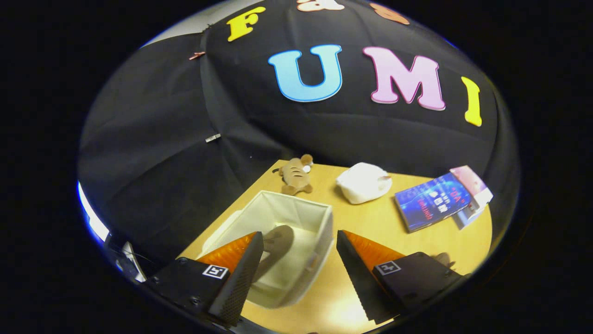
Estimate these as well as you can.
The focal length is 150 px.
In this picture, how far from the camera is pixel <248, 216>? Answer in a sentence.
That's 34.4 centimetres.
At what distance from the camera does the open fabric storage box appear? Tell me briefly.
About 34.4 centimetres.
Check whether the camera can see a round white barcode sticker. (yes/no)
no
